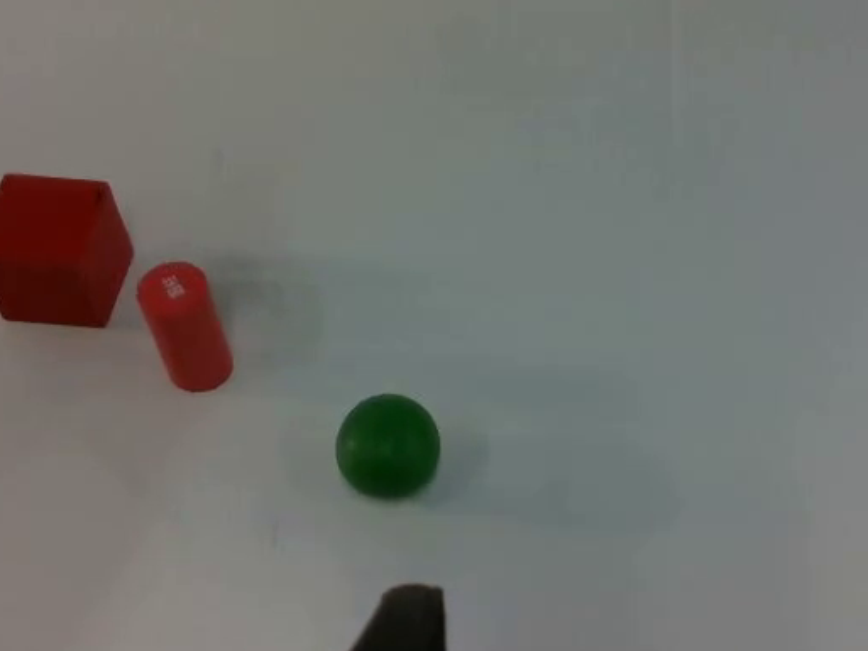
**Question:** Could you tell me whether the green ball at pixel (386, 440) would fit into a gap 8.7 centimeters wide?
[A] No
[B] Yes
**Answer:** B

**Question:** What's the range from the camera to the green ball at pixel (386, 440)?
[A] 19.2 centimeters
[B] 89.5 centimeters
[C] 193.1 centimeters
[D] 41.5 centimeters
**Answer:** D

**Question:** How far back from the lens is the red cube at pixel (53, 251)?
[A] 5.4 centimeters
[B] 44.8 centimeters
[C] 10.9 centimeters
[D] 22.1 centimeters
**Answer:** B

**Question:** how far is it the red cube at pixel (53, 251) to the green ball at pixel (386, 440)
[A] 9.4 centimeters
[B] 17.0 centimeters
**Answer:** B

